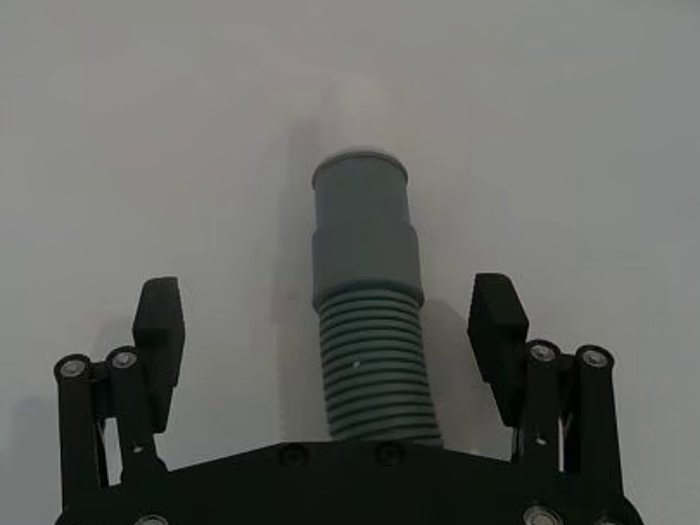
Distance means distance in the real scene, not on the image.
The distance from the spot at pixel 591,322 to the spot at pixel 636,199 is 37 mm.
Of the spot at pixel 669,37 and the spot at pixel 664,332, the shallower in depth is the spot at pixel 664,332.
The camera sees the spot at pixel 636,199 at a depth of 179 mm.
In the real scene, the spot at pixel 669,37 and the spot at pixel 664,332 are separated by 97 mm, point to point.
